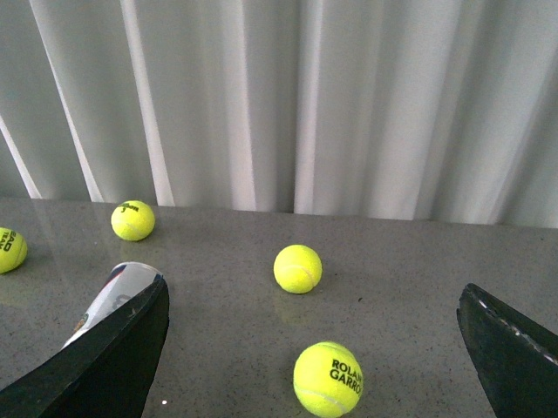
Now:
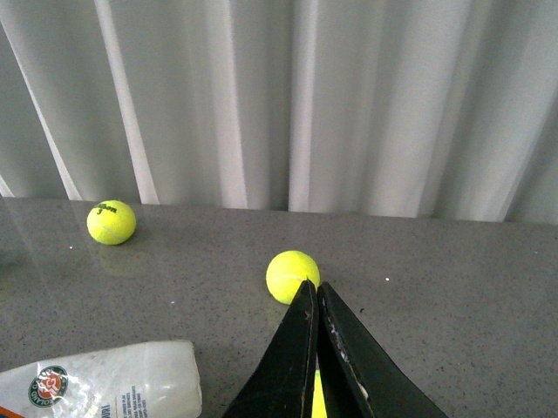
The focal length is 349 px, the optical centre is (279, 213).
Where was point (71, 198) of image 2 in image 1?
[93, 200]
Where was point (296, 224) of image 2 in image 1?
[301, 224]
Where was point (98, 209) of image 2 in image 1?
[121, 208]
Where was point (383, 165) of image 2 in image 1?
[381, 171]
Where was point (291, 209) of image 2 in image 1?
[296, 211]
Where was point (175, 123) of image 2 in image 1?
[191, 131]
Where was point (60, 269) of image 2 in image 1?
[87, 261]
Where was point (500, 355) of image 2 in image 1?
hidden
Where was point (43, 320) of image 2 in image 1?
[74, 304]
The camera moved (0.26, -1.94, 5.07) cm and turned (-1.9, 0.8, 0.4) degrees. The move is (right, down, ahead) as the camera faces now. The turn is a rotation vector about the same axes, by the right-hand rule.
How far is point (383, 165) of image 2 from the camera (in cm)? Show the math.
Same point in image 1: (381, 171)
Lens distortion: small
Corrected for the turn = (381, 171) rotated by (1.9, -0.8, -0.4) degrees = (376, 159)
Disparity in x = 376 − 383 = -7 px, too small to triangulate
Depth ≈ 59.5 cm
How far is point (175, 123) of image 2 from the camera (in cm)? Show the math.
Same point in image 1: (191, 131)
Lens distortion: small
Corrected for the turn = (191, 131) rotated by (1.9, -0.8, -0.4) degrees = (184, 119)
Disparity in x = 184 − 175 = 9 px, too small to triangulate
Depth ≈ 57.4 cm
